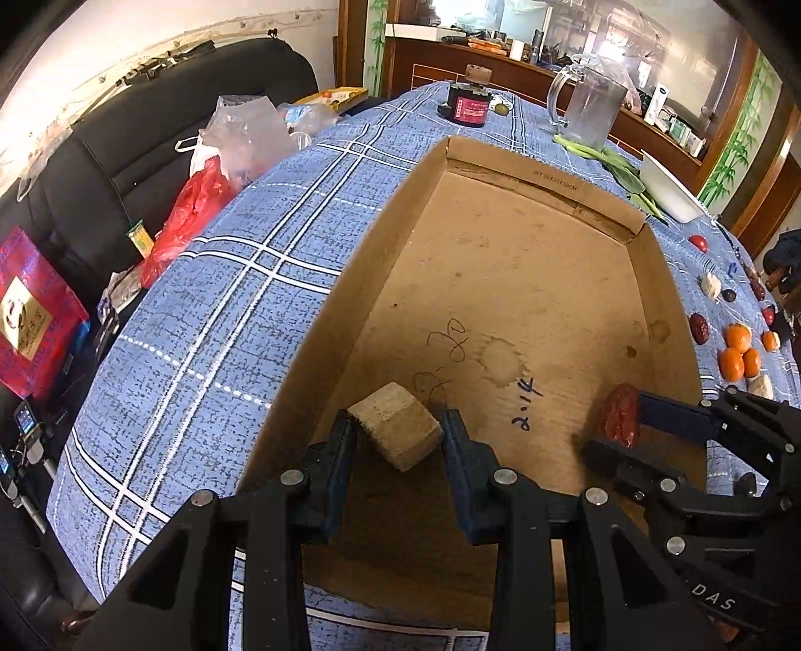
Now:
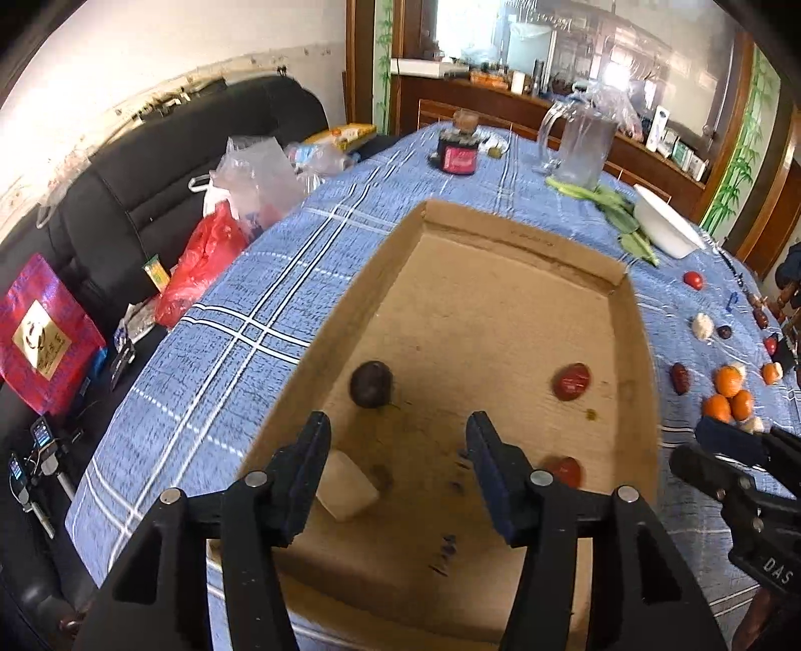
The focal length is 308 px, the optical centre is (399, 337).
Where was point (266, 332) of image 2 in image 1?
[283, 260]
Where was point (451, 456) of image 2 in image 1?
[511, 389]
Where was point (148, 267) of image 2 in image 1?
[132, 233]
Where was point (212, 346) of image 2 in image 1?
[219, 276]
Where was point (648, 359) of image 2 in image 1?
[678, 302]
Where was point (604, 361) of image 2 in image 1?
[632, 303]
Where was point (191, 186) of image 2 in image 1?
[178, 147]
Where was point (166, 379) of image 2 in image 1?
[162, 319]
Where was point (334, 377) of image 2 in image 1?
[370, 305]
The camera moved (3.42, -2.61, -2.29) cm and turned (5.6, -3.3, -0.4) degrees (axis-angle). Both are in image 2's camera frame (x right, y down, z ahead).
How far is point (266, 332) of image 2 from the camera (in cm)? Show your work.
In image 1: (283, 260)
Lens distortion: too large to triangulate
Estimated depth ≈ 20.2 cm
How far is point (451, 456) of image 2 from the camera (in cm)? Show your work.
In image 1: (511, 389)
Lens distortion: too large to triangulate
Estimated depth ≈ 15.9 cm
